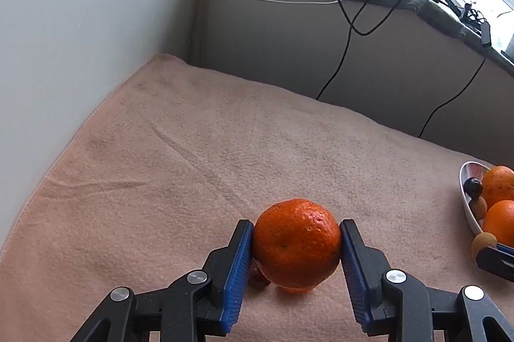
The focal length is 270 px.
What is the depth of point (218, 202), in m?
0.201
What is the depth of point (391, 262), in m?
0.211
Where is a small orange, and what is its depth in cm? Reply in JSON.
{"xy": [295, 246], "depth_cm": 10.1}
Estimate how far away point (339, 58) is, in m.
0.444
